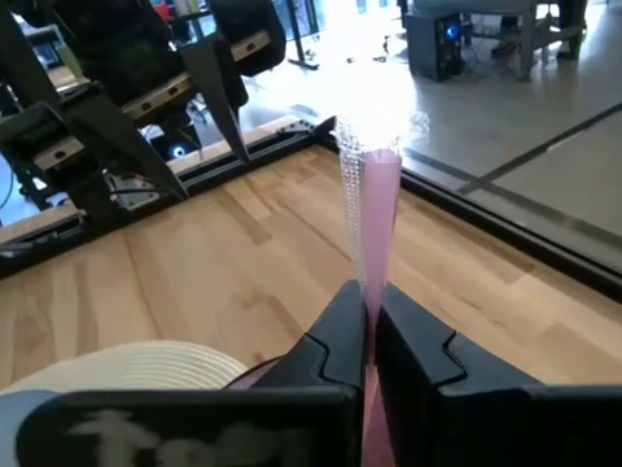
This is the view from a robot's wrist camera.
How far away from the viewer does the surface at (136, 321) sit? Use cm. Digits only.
46.6
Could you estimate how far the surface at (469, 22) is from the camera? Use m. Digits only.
3.165
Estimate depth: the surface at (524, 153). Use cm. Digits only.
219.8
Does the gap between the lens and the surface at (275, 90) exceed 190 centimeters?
Yep
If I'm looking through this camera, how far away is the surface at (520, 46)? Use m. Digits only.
2.899
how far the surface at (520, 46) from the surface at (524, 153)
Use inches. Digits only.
47.2
